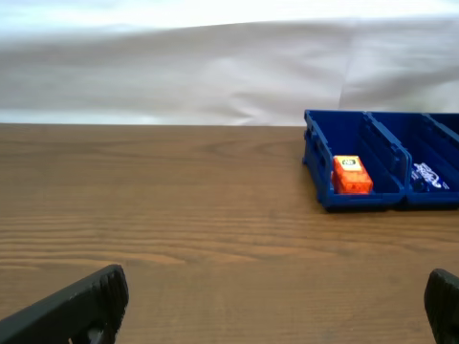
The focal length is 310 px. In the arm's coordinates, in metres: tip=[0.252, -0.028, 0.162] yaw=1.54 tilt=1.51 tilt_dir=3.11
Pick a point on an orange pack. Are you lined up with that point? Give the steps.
Orange pack: pixel (351, 181)
Where the gripper would land, going straight down: below the image
Gap right in the image ≈ 0.094 m
Gap up in the image ≈ 0.273 m
Image right, in the arm's axes = (cos(yaw), sin(yaw)) = (cos(1.54), sin(1.54)) = (0.031, 1.000)
Image up, in the arm's axes = (-sin(yaw), cos(yaw)) = (-1.000, 0.031)
Move = gap right × image right + gap up × image up = 0.094 × (0.031, 1.000) + 0.273 × (-1.000, 0.031) = (-0.270, 0.102) m
Target = tip + move = (0.252, -0.028) + (-0.270, 0.102) = (-0.018, 0.074) m
Distance to move = √((-0.270)² + 0.102²) = 0.289 m
Lined up (within 0.02 m)? 0.289 ≥ 0.02, so no
